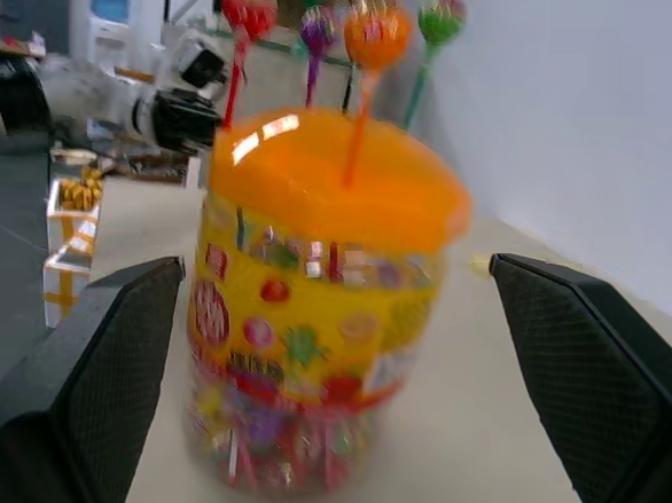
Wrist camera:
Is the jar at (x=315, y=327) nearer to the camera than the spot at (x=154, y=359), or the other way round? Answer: It looks like the spot at (x=154, y=359) is nearer.
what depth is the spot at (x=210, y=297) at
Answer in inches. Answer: Its depth is about 8.6 inches.
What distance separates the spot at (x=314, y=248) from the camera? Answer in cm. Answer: About 19.3 centimetres from the camera.
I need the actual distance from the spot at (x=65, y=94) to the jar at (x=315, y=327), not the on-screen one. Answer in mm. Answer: The distance is about 373 millimetres.
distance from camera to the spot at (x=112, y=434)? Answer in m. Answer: 0.066 metres from the camera.
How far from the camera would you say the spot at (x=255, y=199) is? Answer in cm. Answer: Depth: 19.5 centimetres.
